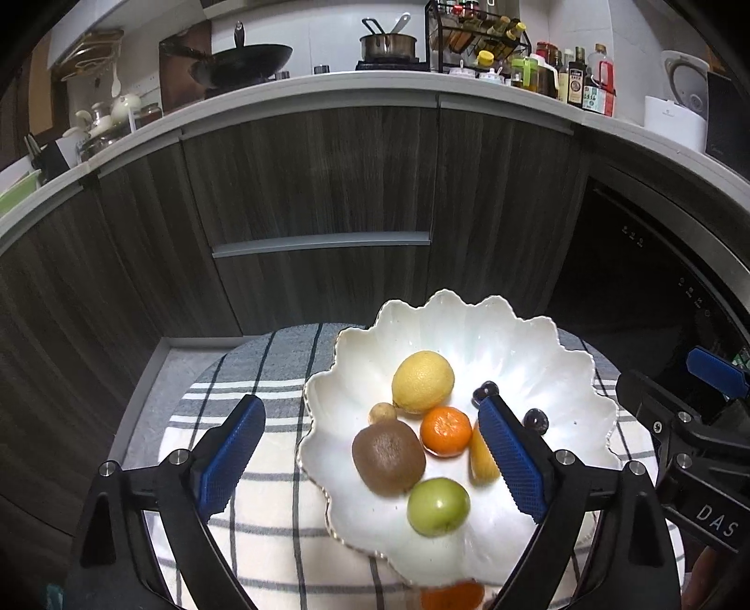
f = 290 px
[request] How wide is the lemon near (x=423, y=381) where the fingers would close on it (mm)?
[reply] roughly 54 millimeters
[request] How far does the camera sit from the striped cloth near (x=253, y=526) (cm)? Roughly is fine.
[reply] roughly 19 centimeters
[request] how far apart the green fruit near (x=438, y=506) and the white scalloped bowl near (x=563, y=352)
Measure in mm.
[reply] roughly 201 millimeters
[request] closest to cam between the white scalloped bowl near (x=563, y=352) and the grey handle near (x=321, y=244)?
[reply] the white scalloped bowl
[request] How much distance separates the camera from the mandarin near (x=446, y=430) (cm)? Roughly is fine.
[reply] roughly 22 centimeters
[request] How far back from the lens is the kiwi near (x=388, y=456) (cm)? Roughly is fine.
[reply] roughly 20 centimeters
